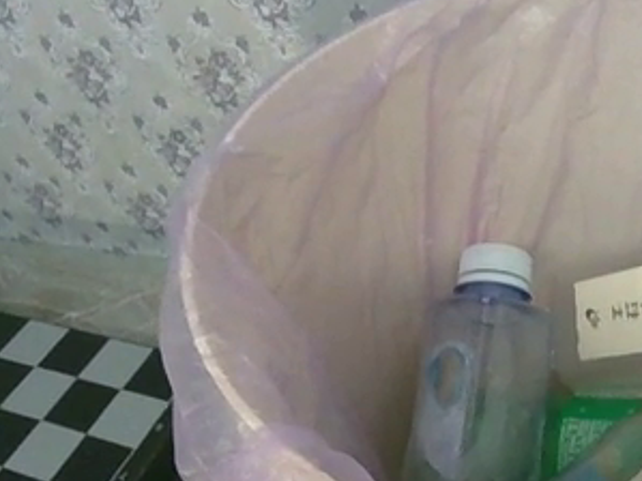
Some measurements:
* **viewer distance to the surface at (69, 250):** 31.0 in
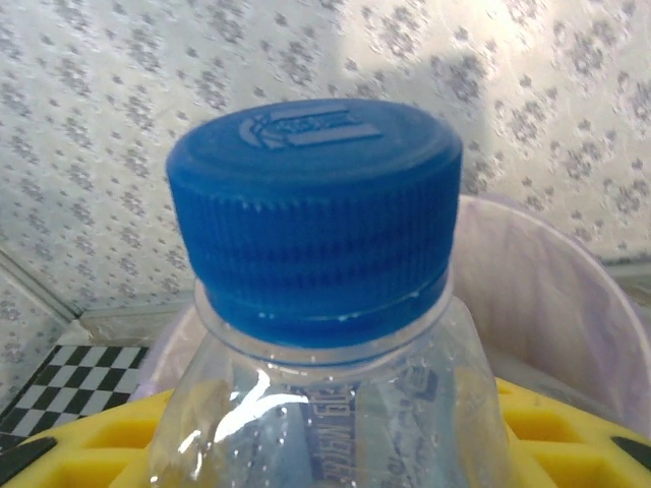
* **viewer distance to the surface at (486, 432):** 2.5 in
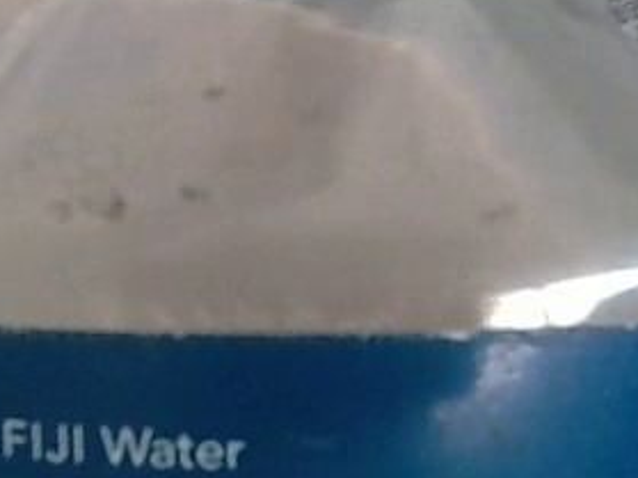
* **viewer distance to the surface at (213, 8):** 2.4 in
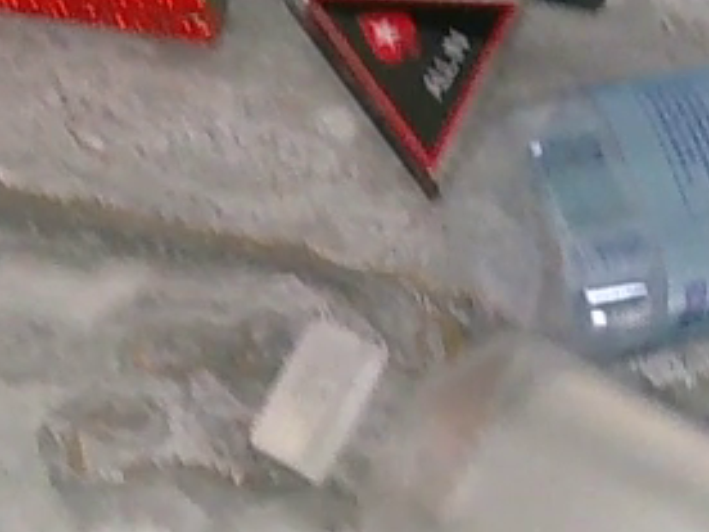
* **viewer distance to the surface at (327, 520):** 8.9 in
